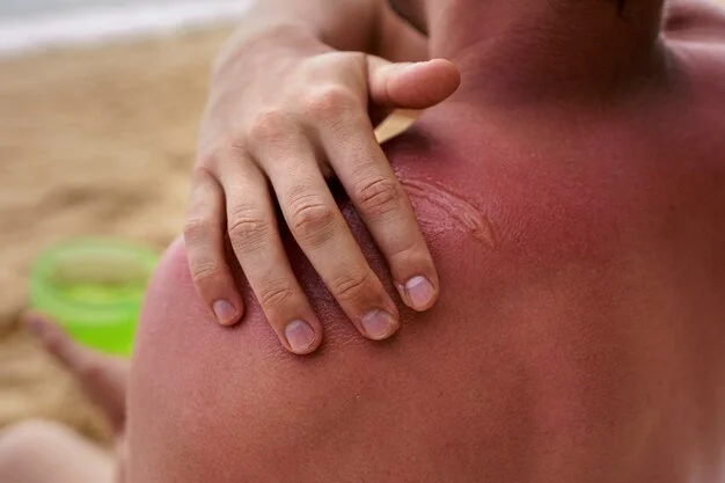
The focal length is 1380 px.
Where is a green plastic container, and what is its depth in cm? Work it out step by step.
Position in the image: (94, 291)
Opposite edges: (34, 266), (140, 308)
Size in the image = √((140 − 34)² + (308 − 266)²) = 114 px
True size ≈ 13.5 cm
Distance from the camera = focal length × true size / size in the image = 1380 × 13.5 / 114 = 163.4 cm
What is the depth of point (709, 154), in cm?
90.0
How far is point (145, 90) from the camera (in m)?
2.17
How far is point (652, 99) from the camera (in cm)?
90.1
